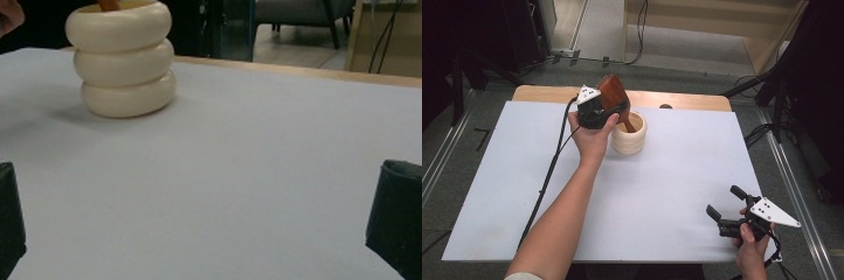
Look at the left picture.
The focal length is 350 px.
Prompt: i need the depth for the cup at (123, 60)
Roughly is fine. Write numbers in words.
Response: thirty-two centimetres

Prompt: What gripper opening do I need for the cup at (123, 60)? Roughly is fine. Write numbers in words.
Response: nine centimetres

